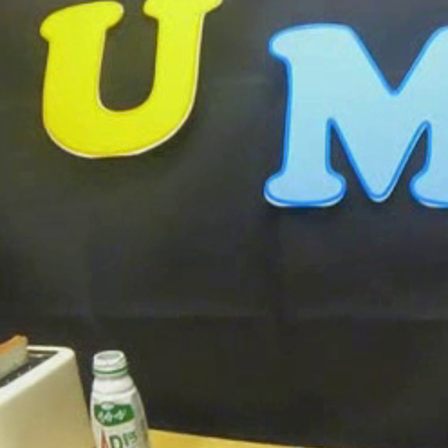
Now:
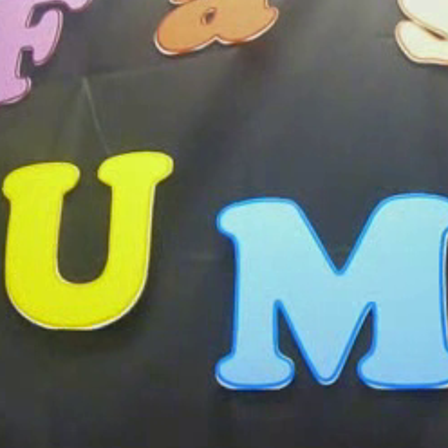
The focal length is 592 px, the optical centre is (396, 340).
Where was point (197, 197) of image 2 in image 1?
[248, 26]
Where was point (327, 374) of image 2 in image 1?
[379, 191]
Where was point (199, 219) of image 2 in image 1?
[250, 45]
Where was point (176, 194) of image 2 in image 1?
[224, 25]
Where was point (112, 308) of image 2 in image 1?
[158, 131]
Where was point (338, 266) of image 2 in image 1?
[393, 87]
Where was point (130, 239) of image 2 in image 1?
[178, 65]
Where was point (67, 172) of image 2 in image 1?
[111, 9]
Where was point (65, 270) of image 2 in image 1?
[108, 99]
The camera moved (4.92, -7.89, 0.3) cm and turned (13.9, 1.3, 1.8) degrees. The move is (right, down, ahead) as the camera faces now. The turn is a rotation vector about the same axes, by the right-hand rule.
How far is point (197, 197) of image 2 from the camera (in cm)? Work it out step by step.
Match in image 1: (248, 26)
Lens distortion: too large to triangulate
Depth ≈ 80.1 cm
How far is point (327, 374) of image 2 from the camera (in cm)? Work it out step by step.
Match in image 1: (379, 191)
Lens distortion: too large to triangulate
Depth ≈ 79.9 cm
